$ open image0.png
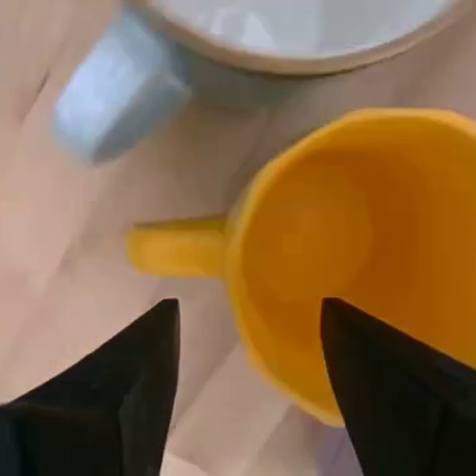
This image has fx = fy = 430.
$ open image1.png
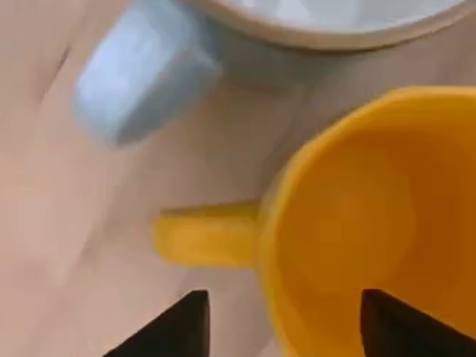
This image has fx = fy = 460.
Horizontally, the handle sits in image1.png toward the left.
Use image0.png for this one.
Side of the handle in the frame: left.
